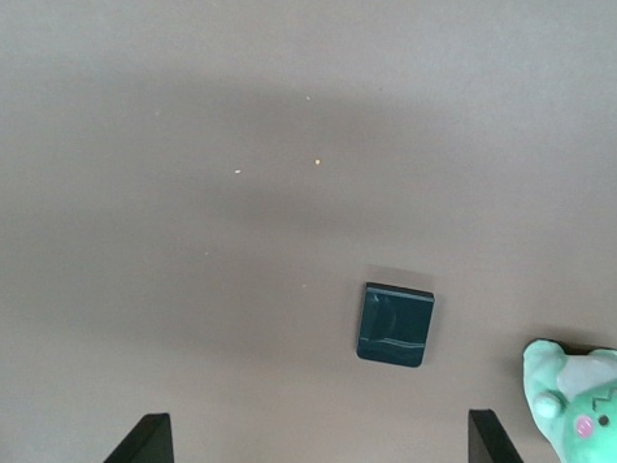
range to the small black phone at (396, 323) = 520 mm
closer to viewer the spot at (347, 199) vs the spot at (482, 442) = the spot at (482, 442)
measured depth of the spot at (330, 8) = 454 mm
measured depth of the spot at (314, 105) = 481 mm
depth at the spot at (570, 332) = 491 mm
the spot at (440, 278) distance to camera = 505 mm
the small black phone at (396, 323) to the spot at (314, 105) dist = 235 mm
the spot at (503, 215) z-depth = 473 mm
